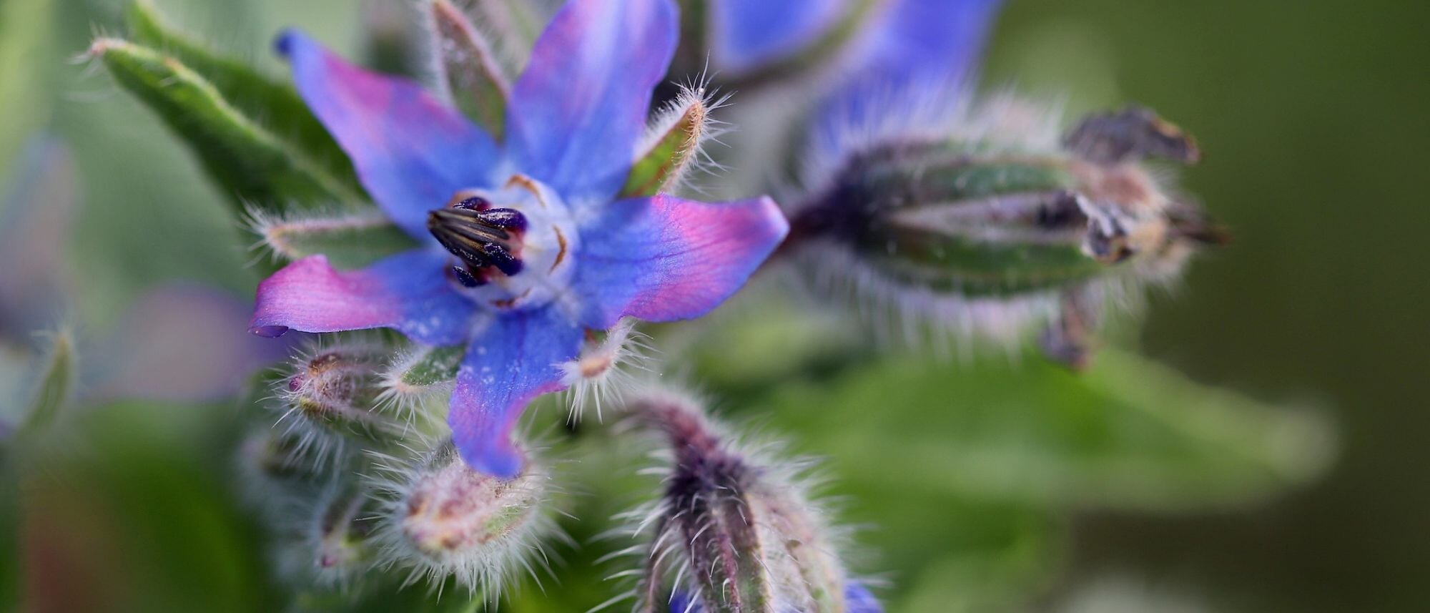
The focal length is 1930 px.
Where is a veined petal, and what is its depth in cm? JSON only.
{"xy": [669, 255], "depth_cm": 8.8}
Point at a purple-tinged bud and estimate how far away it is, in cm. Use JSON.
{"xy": [999, 219], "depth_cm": 10.3}
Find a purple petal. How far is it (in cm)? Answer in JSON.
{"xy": [392, 134], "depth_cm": 9.7}
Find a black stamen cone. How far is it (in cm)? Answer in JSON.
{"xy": [479, 235], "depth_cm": 9.1}
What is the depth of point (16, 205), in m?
0.113
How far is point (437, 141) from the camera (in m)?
0.098
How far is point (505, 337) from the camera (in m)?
0.093
